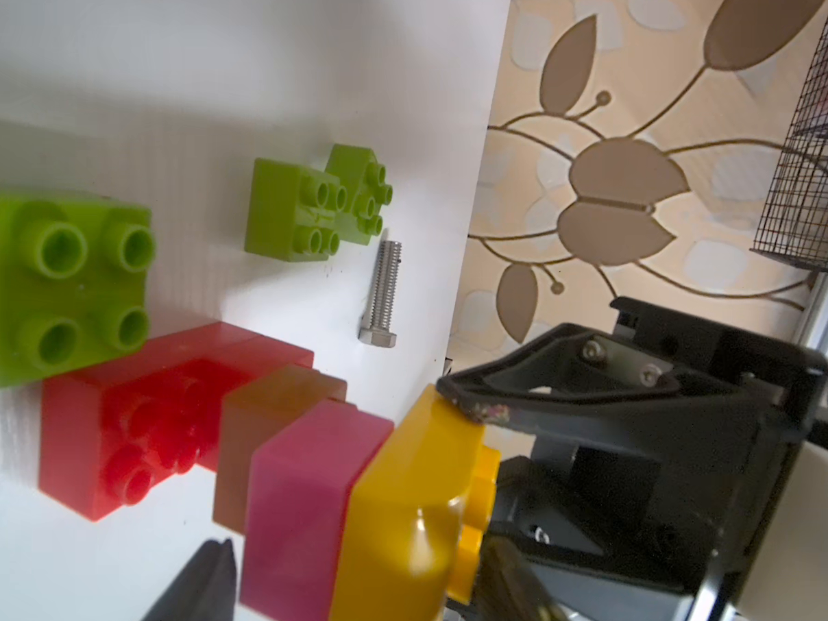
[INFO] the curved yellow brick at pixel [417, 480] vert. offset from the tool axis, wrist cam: up by 2.0 cm
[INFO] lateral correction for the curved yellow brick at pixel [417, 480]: right
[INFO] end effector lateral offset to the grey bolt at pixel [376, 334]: right by 1.1 cm
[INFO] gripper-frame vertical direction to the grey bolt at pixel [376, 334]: down
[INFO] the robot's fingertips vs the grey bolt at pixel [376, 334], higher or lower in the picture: lower
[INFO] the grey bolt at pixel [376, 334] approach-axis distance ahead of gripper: 18.8 cm
